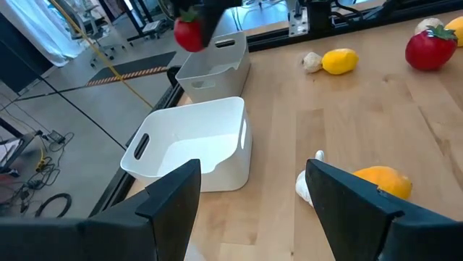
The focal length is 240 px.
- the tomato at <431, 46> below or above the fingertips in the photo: above
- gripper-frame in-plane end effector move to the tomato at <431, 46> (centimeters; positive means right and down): (+31.0, -5.8)
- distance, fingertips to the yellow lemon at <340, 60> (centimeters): 43.1
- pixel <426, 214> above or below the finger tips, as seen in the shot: below
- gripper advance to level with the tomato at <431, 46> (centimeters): 30.6
